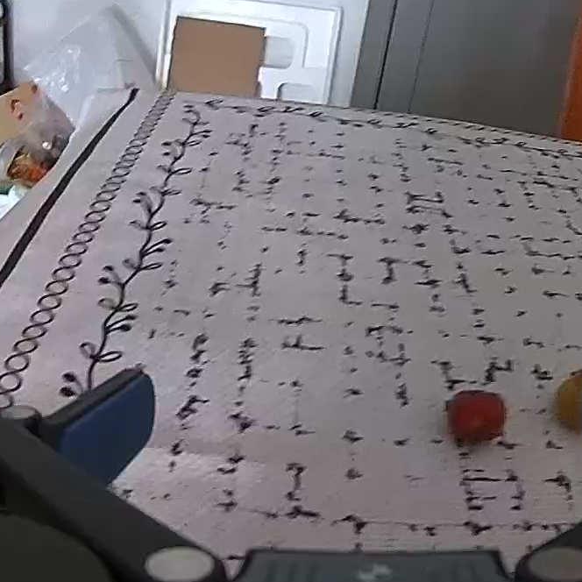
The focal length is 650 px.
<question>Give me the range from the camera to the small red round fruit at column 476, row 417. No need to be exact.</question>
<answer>Approx. 25cm.</answer>
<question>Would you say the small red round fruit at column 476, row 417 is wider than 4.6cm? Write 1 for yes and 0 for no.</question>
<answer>0</answer>
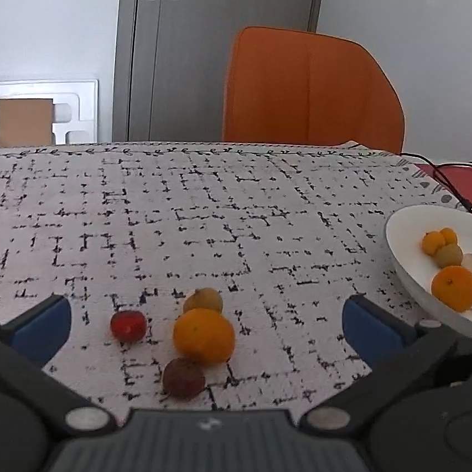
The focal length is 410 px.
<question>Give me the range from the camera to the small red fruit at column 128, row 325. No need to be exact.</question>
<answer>Approx. 25cm.</answer>
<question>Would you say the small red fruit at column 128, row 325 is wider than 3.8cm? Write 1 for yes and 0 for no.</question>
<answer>0</answer>
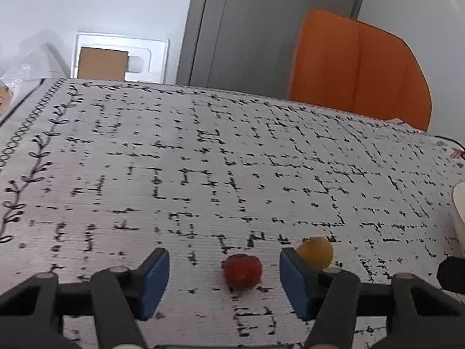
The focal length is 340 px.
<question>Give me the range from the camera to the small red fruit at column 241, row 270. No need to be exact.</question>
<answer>Approx. 19cm.</answer>
